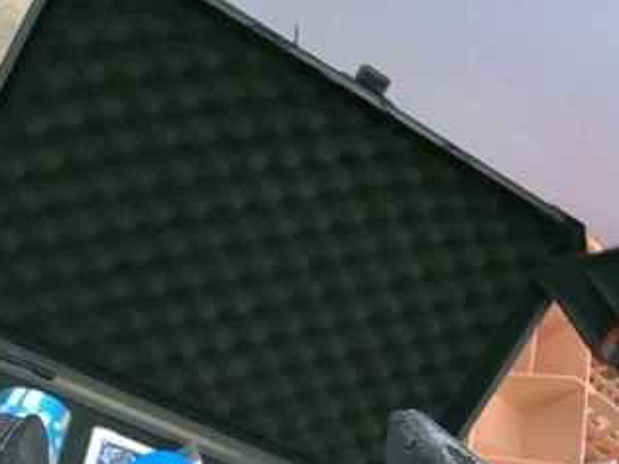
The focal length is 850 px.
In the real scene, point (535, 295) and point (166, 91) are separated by two hundred fifty-seven millimetres, point to point.
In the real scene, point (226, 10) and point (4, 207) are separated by one hundred fifty-five millimetres, point to point.
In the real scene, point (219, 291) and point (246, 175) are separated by sixty-eight millimetres, point to point.
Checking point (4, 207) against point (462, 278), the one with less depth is point (4, 207).
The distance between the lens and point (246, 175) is four hundred eighty-seven millimetres.
